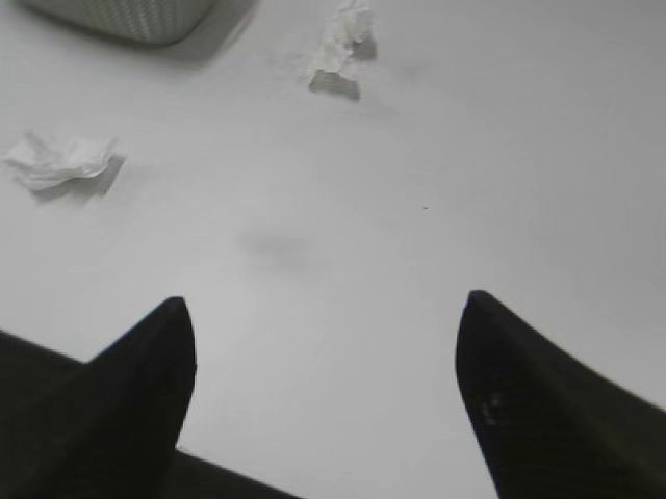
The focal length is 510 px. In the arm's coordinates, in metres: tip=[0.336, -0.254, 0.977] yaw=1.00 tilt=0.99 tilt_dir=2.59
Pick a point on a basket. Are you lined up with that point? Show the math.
Basket: pixel (147, 21)
Where the gripper would land if lowered vertically: (335, 463)
Gap right in the image ~ -0.148 m
Gap up in the image ~ 0.330 m
Image right, in the arm's axes = (cos(yaw), sin(yaw)) = (cos(1.00), sin(1.00)) = (0.540, 0.841)
Image up, in the arm's axes = (-sin(yaw), cos(yaw)) = (-0.841, 0.540)
Move = gap right * image right + gap up * image up = -0.148 * (0.540, 0.841) + 0.330 * (-0.841, 0.540) = (-0.357, 0.054) m
New position = tip + move = (0.336, -0.254) + (-0.357, 0.054) = (-0.021, -0.200) m
Length of the move = sqrt((-0.357)**2 + 0.054**2) = 0.361 m
Lined up (within 0.02 m)? 0.361 >= 0.02, so no
